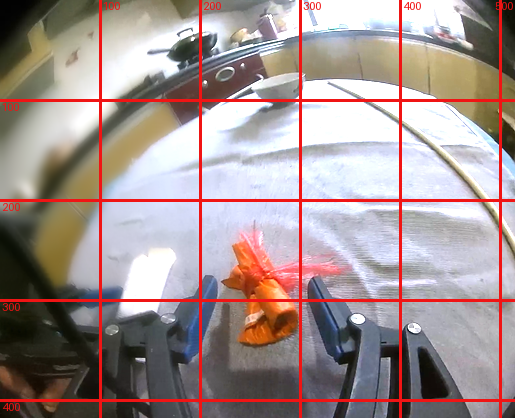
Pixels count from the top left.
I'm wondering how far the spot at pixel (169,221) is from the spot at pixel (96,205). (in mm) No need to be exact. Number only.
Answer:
360
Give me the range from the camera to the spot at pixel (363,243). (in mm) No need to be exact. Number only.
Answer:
137
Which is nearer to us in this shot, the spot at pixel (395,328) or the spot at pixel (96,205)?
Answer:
spot at pixel (395,328)
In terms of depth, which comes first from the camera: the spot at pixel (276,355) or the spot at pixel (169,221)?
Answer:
spot at pixel (276,355)
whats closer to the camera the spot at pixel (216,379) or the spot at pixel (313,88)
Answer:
spot at pixel (216,379)
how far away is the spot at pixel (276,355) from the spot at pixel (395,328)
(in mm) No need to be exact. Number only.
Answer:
80
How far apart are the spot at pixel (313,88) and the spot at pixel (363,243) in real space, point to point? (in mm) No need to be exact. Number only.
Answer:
448
